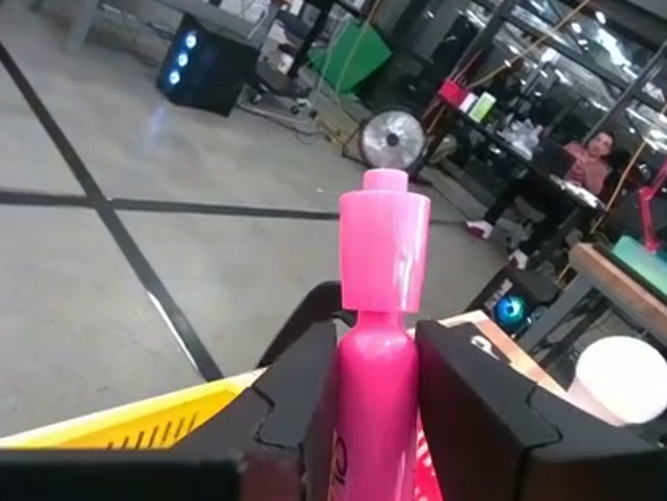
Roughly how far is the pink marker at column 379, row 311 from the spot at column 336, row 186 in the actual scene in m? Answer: 3.43 meters
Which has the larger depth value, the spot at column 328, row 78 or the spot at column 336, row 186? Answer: The spot at column 328, row 78
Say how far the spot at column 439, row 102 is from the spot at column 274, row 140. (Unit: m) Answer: 1.42 meters
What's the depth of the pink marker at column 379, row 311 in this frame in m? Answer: 0.10 meters
